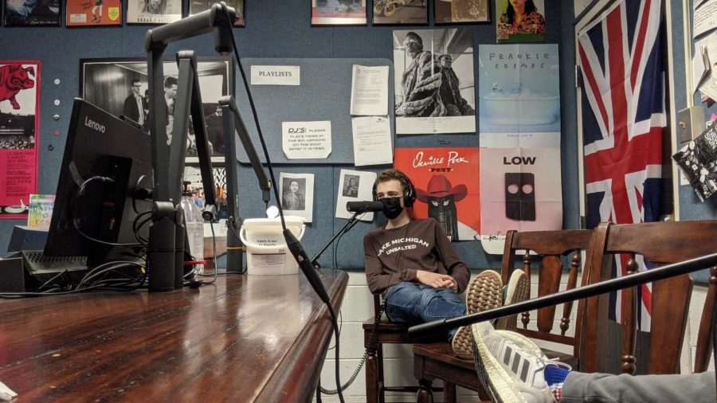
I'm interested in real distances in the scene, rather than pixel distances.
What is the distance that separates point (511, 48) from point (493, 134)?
432 mm

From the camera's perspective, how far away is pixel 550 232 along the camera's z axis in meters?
1.55

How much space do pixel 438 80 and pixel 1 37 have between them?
2.15 meters

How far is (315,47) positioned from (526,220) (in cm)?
132

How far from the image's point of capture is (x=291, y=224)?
132 centimetres

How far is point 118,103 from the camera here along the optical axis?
2303 millimetres

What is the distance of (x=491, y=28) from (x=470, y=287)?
4.72ft

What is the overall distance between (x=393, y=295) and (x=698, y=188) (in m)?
1.02

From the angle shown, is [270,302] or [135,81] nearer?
[270,302]

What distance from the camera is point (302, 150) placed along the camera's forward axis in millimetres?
2289

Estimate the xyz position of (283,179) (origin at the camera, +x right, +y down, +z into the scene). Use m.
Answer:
(-0.36, -0.11, 2.28)

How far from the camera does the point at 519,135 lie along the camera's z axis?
7.45 feet

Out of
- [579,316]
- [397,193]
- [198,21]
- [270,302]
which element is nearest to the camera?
[270,302]

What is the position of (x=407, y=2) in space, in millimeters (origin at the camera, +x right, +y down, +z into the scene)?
(240, -975, 2324)

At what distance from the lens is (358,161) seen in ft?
7.47

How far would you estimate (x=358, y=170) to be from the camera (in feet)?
7.53

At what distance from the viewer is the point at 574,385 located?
684 mm

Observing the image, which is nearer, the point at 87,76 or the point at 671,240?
the point at 671,240

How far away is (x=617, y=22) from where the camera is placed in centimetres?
184

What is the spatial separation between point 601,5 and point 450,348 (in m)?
1.54

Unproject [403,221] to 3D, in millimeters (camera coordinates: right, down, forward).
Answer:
(203, 91, 2133)

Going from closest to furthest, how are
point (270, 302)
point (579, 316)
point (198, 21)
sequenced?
point (270, 302), point (198, 21), point (579, 316)
